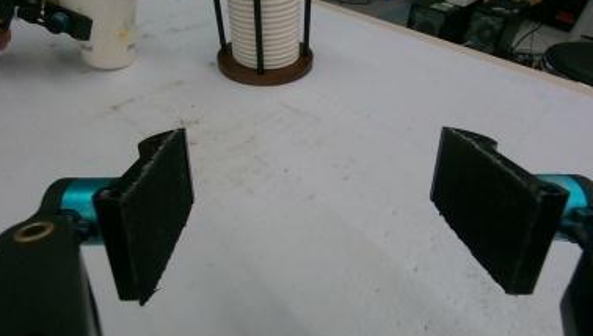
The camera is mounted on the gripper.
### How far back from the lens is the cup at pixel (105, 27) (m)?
around 0.336 meters

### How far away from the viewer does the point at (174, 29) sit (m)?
around 0.458 meters

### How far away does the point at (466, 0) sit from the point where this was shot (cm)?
around 151.4 centimeters

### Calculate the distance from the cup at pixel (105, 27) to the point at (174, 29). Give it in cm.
around 13.4 centimeters

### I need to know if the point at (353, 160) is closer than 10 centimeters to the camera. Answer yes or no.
no

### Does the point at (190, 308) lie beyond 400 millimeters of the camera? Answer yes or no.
no

